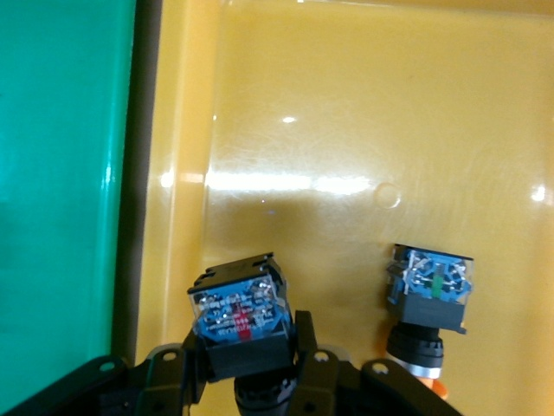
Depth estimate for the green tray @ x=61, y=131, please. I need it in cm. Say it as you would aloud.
Twenty centimetres
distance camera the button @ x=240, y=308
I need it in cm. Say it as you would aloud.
Thirteen centimetres
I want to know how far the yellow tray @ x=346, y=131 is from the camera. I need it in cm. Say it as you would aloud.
Twenty centimetres
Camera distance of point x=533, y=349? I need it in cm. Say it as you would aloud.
Twenty-one centimetres
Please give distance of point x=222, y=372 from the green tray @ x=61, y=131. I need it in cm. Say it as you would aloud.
Seventeen centimetres
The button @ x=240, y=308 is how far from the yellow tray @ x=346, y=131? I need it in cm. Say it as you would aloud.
Twelve centimetres
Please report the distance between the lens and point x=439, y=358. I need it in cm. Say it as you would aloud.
Eighteen centimetres
